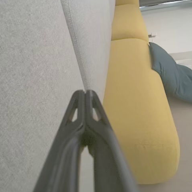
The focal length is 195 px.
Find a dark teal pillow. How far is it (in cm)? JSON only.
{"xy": [176, 76], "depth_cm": 130.4}
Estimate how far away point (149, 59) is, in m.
1.360
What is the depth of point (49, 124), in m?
0.263
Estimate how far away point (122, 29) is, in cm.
180.8
